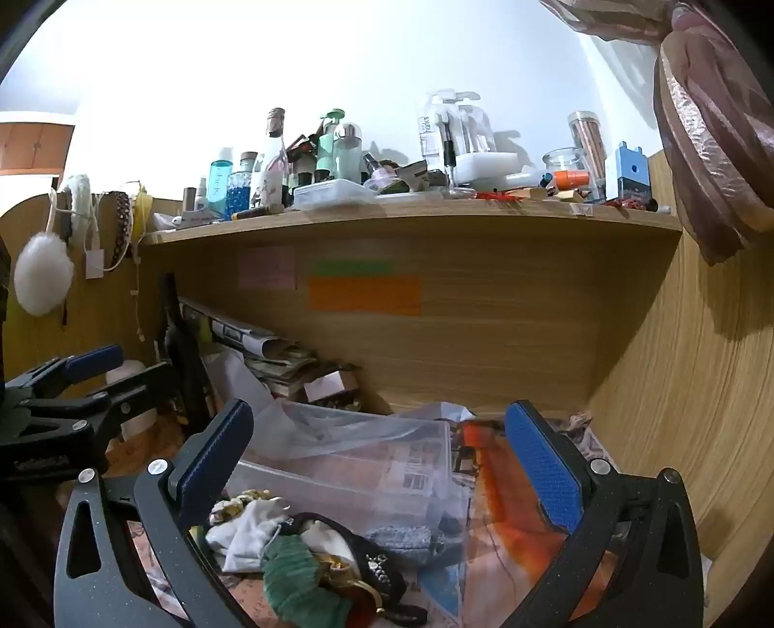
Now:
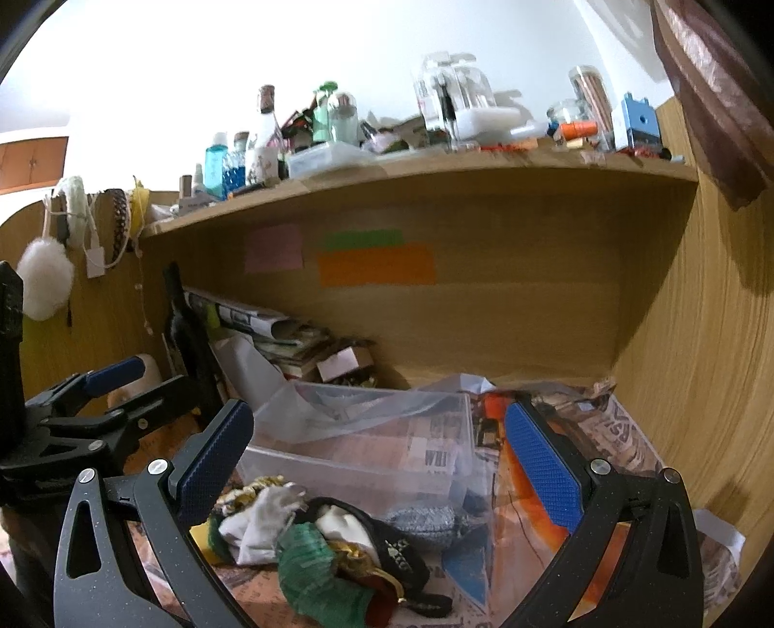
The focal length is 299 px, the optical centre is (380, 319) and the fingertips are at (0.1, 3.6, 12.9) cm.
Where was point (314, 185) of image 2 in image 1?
[316, 217]
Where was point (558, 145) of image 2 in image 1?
[550, 195]
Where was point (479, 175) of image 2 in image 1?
[473, 220]
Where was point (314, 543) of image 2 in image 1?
[300, 554]
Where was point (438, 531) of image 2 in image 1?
[415, 549]
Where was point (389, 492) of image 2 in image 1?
[367, 511]
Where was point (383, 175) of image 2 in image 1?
[383, 214]
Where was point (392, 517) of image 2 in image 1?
[371, 534]
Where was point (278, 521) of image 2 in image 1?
[264, 532]
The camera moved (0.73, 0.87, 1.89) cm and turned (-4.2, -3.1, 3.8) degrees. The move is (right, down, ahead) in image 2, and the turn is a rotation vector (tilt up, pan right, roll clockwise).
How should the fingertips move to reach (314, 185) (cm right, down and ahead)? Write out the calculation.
Match in image 1: (316, 217)
Lens distortion: too large to triangulate
Depth: about 25.7 cm
Right of the camera: about -6.2 cm
Down from the camera: about -12.7 cm
Offset = (right, down, depth) - fingertips = (-6.2, -12.7, 25.7) - (0.1, 3.6, 12.9) = (-6.3, -16.3, 12.8) cm
Is that point where the fingertips would close? no
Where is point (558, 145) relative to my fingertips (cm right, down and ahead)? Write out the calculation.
Match in image 1: (550, 195)
Lens distortion: too large to triangulate
Depth: about 18.5 cm
Right of the camera: about 14.9 cm
Down from the camera: about -14.6 cm
Offset = (right, down, depth) - fingertips = (14.9, -14.6, 18.5) - (0.1, 3.6, 12.9) = (14.8, -18.2, 5.6) cm
Is that point where the fingertips would close? no
